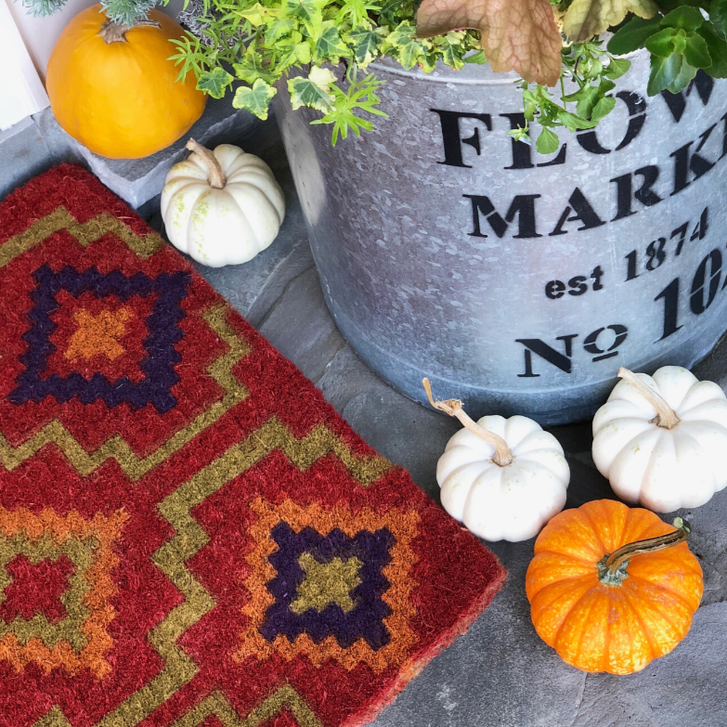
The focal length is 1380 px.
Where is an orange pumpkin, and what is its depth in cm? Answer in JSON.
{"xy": [613, 587], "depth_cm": 86.4}
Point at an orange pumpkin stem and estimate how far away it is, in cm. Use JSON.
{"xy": [637, 548], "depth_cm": 84.0}
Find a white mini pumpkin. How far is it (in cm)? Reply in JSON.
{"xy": [500, 474], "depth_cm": 91.9}
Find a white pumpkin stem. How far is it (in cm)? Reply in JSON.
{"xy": [472, 426], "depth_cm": 90.0}
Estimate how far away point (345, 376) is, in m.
1.053
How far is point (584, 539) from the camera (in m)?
0.881
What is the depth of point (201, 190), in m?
1.082
